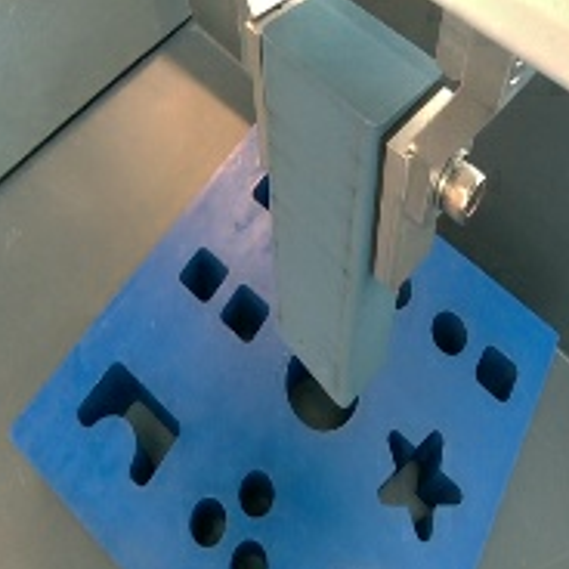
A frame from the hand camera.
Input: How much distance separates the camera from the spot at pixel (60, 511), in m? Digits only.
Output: 0.295
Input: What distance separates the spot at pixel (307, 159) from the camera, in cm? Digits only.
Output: 13.1
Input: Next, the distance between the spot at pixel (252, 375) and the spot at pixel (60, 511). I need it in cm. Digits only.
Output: 13.3
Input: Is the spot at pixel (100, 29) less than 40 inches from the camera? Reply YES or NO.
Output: YES
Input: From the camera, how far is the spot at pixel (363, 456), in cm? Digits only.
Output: 26.1
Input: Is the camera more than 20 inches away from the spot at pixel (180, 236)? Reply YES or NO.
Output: NO
